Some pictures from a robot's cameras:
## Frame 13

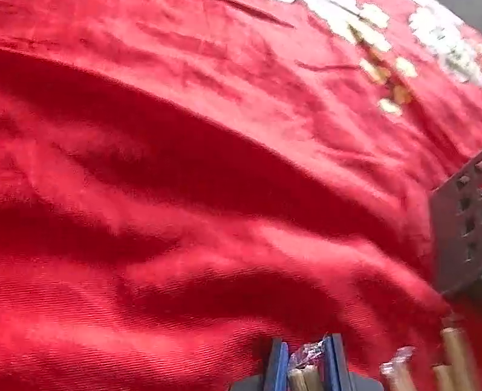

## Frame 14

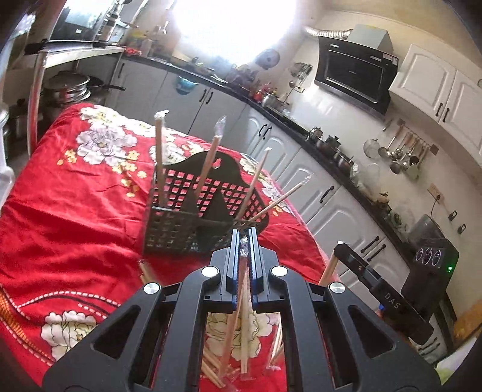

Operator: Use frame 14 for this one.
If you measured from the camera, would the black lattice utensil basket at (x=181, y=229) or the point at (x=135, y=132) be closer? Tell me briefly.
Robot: Going with the black lattice utensil basket at (x=181, y=229).
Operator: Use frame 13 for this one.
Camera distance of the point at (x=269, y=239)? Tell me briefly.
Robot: I'd estimate 0.133 meters.
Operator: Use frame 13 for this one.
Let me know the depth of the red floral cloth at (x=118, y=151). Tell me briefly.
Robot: Depth: 0.131 meters.
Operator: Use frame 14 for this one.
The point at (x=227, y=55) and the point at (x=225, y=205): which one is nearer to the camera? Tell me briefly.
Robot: The point at (x=225, y=205) is the nearer one.
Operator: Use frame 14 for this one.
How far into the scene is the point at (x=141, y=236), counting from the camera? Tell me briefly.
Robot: The depth is 0.258 meters.
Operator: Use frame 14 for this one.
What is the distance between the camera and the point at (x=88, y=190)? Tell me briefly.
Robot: The point at (x=88, y=190) sits about 0.250 meters away.
